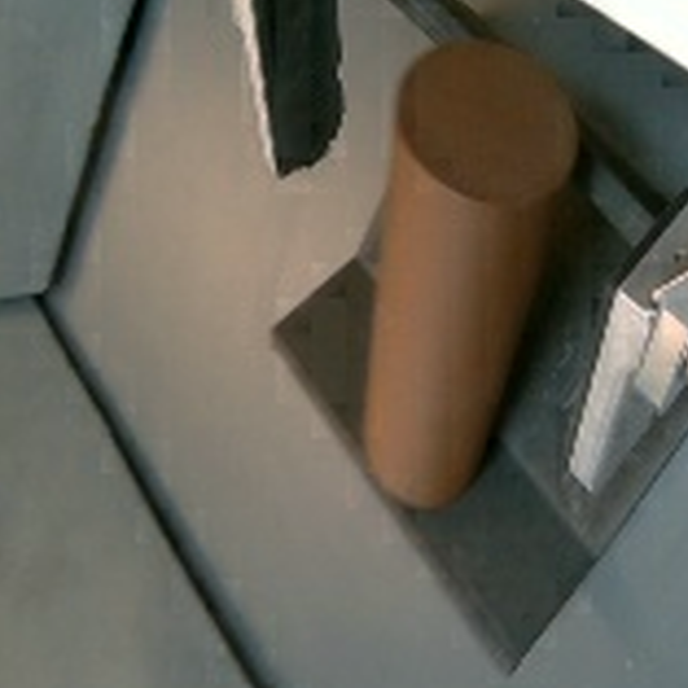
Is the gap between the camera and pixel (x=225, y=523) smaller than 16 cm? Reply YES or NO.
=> NO
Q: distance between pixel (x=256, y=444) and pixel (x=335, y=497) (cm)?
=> about 4.6 cm
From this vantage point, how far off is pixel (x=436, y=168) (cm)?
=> about 13.8 cm
